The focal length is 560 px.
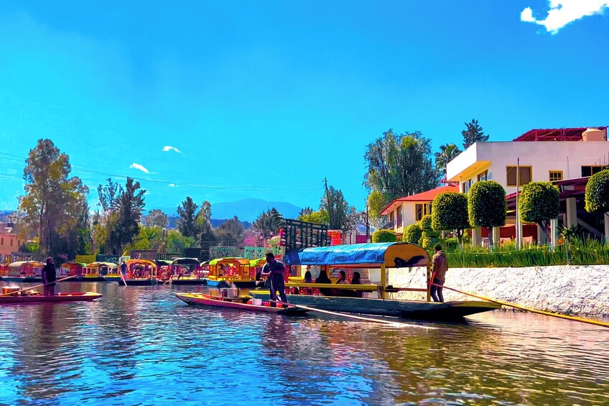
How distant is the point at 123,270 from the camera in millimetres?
63875

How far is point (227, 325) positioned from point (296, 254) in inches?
267

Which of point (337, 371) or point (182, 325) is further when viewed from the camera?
point (182, 325)

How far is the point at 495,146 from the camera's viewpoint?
37062 mm

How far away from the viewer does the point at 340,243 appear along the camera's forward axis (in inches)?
2099

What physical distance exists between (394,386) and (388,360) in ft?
8.31

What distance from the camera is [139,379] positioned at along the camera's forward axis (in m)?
10.7

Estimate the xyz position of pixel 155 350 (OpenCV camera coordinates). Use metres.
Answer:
(-3.78, 3.74, 14.20)

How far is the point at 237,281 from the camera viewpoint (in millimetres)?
48938

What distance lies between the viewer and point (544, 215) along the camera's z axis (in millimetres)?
25453

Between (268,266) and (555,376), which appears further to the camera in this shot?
(268,266)

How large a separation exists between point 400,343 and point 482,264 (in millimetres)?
13584

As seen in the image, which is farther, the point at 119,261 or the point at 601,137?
the point at 119,261

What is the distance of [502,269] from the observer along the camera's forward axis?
2544 centimetres

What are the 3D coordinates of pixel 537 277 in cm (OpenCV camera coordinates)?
(979, 311, 2348)

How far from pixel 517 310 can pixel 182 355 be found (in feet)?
55.4

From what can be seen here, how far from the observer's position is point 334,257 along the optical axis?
23312 millimetres

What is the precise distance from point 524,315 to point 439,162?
46.7 m

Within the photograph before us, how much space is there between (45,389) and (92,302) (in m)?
22.0

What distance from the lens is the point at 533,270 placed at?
78.1 feet

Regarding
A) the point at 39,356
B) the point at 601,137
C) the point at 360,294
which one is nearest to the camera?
the point at 39,356

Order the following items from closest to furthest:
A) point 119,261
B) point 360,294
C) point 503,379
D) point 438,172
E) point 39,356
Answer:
point 503,379 < point 39,356 < point 360,294 < point 438,172 < point 119,261

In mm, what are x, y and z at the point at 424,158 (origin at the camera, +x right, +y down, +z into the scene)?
(13262, -4939, 62000)
